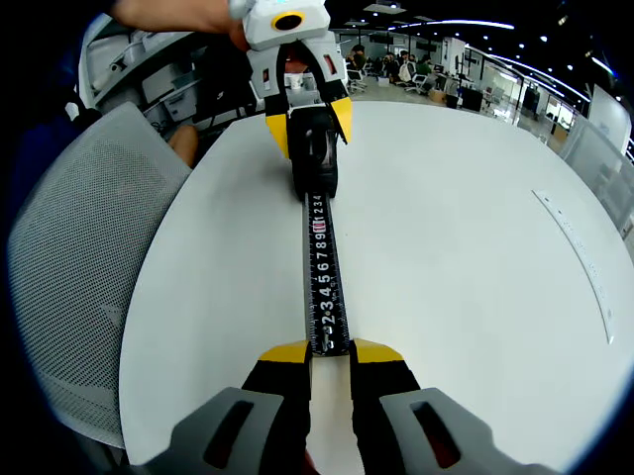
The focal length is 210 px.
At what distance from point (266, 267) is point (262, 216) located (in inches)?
2.54

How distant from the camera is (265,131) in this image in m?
0.378

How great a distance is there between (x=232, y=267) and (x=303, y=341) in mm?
104

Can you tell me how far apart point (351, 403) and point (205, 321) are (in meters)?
0.123

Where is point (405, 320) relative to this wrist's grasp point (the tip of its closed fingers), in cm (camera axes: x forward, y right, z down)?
(0.7, 5.3, -0.8)

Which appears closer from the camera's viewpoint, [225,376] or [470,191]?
[225,376]

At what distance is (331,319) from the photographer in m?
0.120

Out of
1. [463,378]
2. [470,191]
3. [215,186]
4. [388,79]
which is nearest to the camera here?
[463,378]

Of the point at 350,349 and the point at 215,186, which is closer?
the point at 350,349

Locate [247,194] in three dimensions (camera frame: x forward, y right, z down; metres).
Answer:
(0.237, -0.093, -0.059)

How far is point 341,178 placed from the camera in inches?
9.41

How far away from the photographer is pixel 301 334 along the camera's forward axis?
133 millimetres

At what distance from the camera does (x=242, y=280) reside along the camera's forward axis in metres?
0.163

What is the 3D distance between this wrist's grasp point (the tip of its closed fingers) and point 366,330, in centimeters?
2.5

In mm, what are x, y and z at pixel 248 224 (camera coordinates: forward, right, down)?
(204, -77, -20)

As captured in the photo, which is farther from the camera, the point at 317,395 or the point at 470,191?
the point at 470,191

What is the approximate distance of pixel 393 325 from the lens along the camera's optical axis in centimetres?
13.1

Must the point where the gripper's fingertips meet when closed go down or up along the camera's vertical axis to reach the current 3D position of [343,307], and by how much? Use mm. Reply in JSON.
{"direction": "up", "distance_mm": 23}

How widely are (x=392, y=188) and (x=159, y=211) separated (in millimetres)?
334

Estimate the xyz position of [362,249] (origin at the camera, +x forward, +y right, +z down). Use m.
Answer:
(0.173, 0.031, 0.005)

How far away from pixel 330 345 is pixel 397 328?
5.1cm

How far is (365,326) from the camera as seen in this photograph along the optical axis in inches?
5.25

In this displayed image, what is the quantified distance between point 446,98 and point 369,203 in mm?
4770

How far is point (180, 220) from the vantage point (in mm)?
222

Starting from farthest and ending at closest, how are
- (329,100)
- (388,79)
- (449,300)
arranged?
1. (388,79)
2. (329,100)
3. (449,300)

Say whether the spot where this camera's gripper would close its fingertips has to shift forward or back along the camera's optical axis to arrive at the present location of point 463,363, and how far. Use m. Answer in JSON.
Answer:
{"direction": "back", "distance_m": 0.021}

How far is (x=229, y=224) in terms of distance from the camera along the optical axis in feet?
0.679
